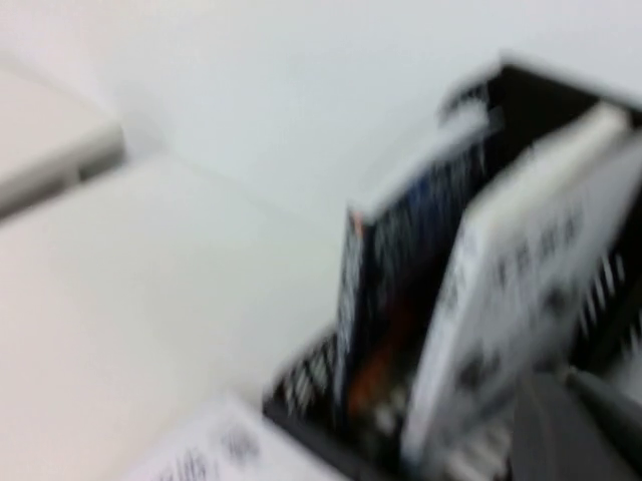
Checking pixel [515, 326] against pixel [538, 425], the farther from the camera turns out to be pixel [515, 326].
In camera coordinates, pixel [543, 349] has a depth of 474 mm.
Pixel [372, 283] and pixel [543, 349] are 177 mm apart.
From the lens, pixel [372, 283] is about 379 mm away.
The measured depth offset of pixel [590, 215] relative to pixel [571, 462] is 305 mm.
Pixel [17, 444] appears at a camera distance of 479 mm.
